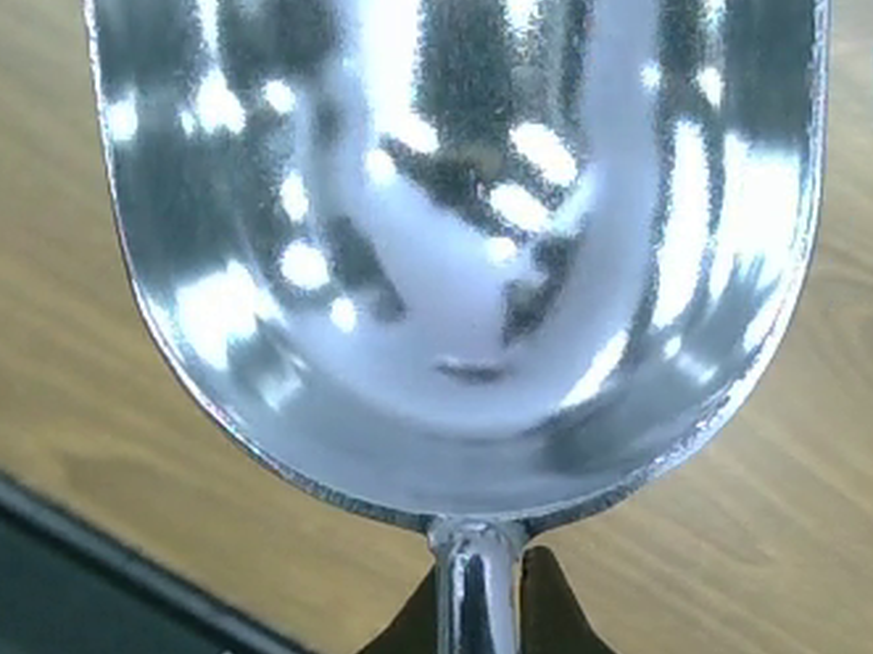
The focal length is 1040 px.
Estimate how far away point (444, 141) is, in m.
0.102
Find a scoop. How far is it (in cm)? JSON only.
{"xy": [460, 69], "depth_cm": 10.0}
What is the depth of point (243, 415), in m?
0.105
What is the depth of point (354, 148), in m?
0.102
